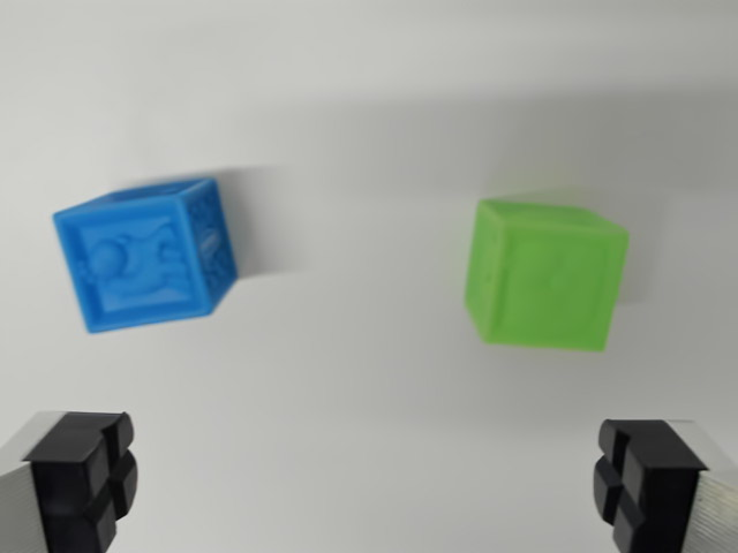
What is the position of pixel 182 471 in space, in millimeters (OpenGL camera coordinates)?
(-109, -109, -330)

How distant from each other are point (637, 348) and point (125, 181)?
27.6 cm

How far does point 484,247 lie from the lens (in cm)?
26.6

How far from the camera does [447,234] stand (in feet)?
0.969

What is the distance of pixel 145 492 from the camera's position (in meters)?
0.334

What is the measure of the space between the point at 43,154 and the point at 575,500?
338mm

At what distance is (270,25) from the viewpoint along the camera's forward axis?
26.9cm

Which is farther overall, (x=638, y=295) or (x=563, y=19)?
(x=638, y=295)

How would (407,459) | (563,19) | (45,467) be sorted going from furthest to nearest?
1. (407,459)
2. (563,19)
3. (45,467)

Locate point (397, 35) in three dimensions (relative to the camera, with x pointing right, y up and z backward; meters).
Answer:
(0.009, 0.112, -0.270)

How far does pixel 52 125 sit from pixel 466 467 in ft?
0.911

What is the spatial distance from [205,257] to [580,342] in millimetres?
168

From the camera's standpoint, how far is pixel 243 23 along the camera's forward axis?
0.880 ft

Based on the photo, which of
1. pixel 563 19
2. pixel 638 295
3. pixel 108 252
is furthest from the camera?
pixel 638 295

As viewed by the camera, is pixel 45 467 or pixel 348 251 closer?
pixel 45 467

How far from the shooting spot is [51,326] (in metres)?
0.306

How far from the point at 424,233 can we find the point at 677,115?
132mm

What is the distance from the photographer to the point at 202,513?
33.8 centimetres

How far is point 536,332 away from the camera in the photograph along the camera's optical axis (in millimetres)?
253

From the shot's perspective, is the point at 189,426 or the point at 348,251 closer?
the point at 348,251

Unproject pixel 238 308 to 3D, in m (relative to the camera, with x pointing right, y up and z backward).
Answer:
(-0.073, -0.016, -0.305)

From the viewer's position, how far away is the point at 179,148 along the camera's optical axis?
0.283 meters

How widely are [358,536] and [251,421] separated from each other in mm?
95
